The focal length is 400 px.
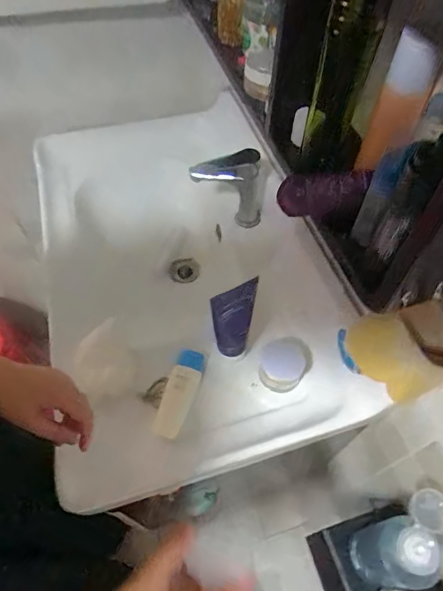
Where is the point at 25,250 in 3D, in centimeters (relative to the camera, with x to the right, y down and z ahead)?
(-56.5, -13.1, 116.2)

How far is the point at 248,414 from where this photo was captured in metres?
0.626

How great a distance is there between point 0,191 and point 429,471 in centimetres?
108.9

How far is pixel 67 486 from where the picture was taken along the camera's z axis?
0.525 m

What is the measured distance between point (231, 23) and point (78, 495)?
70.5 centimetres

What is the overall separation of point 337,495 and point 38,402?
0.843m

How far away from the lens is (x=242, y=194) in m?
0.823

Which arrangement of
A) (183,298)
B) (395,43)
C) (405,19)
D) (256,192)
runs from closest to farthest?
(405,19)
(395,43)
(256,192)
(183,298)

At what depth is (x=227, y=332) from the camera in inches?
23.37

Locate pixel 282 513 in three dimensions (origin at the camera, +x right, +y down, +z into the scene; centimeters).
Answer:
(16.9, 60.7, 112.1)

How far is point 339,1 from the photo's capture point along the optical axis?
0.321 metres

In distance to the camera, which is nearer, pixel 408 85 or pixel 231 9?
pixel 408 85

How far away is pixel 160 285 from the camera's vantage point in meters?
0.959

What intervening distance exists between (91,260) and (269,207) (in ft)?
1.582

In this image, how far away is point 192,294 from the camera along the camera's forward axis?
921 millimetres

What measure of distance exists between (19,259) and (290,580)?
119.9 cm

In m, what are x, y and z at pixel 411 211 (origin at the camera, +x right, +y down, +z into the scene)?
(0.158, -0.070, 0.334)

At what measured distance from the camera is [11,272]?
1.184 meters

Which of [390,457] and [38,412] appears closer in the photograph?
[38,412]

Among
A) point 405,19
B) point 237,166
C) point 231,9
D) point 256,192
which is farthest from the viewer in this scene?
point 256,192

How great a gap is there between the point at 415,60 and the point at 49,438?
1.757ft

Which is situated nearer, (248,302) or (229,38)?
(248,302)

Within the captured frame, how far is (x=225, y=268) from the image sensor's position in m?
0.871
